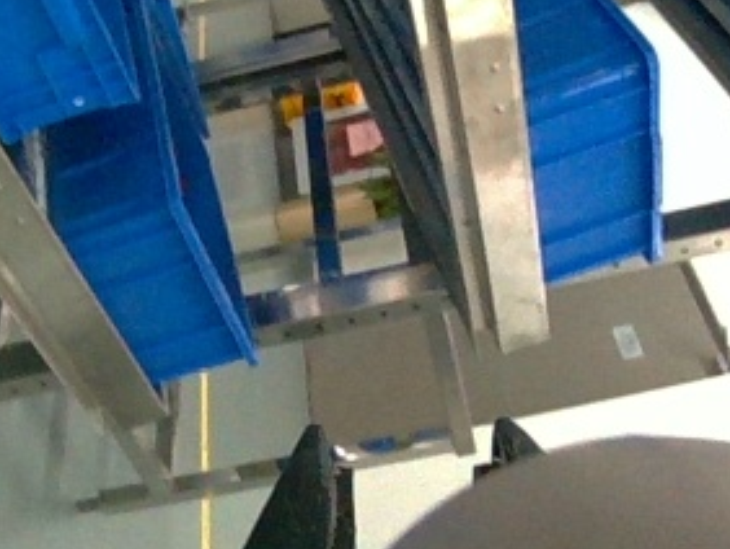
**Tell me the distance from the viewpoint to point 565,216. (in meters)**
Point 565,216 lies at roughly 1.28 meters from the camera.

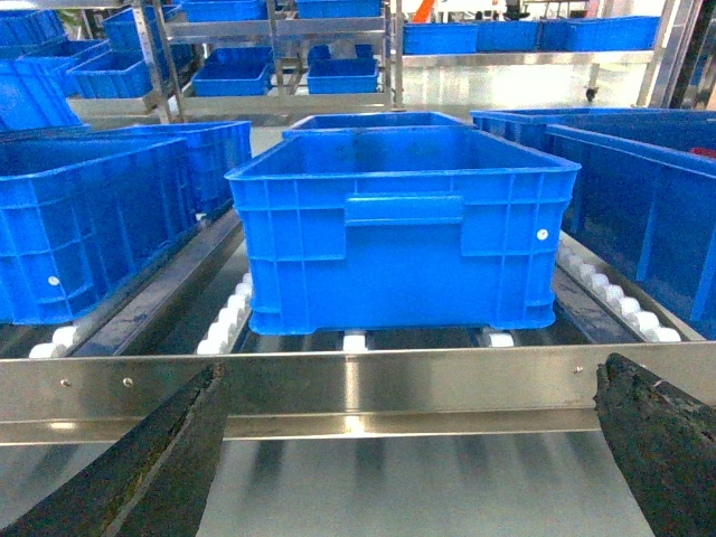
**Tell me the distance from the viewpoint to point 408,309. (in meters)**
Point 408,309 lies at roughly 0.44 meters from the camera.

